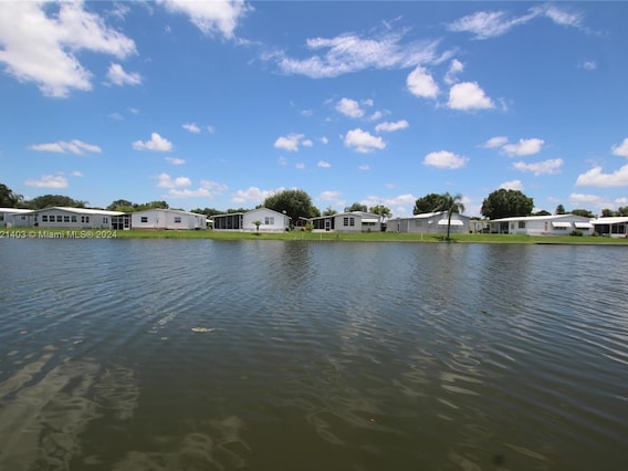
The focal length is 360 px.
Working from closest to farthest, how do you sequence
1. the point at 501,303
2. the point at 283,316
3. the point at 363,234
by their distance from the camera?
the point at 283,316 → the point at 501,303 → the point at 363,234

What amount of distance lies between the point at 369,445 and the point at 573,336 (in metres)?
7.64

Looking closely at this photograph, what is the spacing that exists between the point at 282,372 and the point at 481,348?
15.5ft

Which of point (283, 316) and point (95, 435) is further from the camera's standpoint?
point (283, 316)

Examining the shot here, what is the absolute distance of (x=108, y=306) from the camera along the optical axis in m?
12.0

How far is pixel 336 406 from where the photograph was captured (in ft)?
18.5

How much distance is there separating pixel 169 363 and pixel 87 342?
263cm

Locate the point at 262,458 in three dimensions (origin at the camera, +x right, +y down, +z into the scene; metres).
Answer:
(-0.62, 2.71, 4.40)

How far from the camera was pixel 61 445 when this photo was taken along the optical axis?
186 inches

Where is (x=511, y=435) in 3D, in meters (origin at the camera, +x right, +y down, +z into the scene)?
(2.74, 2.77, 4.86)

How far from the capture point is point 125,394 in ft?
19.9

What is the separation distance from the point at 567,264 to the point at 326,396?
28.0m

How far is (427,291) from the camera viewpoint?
15349 mm

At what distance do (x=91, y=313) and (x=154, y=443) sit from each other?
7.98 meters

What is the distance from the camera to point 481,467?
4.22m

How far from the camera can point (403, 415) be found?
5.39 meters

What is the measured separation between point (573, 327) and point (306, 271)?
1374 cm

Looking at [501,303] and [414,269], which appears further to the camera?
[414,269]

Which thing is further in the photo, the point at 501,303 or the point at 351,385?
the point at 501,303

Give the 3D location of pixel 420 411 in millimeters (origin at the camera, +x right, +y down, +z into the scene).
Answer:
(1654, 2730, 5484)

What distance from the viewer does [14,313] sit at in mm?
11009

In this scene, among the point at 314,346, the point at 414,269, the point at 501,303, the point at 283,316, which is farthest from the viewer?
the point at 414,269

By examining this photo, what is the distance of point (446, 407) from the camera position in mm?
5617
